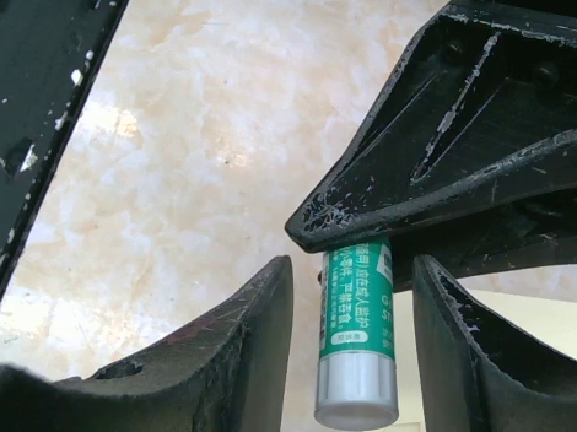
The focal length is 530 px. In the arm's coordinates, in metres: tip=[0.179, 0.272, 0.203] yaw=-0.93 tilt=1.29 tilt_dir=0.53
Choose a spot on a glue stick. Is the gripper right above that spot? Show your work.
Glue stick: at (356, 328)
Where the gripper would land: (353, 269)
Offset right in the image ≈ -0.004 m
Offset up in the image ≈ -0.019 m
Image right, in the arm's axes = (cos(yaw), sin(yaw)) = (cos(-0.93), sin(-0.93)) = (0.598, -0.802)
Image up, in the arm's axes = (-sin(yaw), cos(yaw)) = (0.802, 0.598)
Move = offset right · image right + offset up · image up = -0.004 · (0.598, -0.802) + (-0.019) · (0.802, 0.598) = (-0.018, -0.008) m
Goal = tip + move = (0.179, 0.272) + (-0.018, -0.008) = (0.161, 0.264) m
Length of the move = √((-0.018)² + (-0.008)²) = 0.01970 m
Lined up (within 0.02 m)? 0.01970 < 0.02, so yes
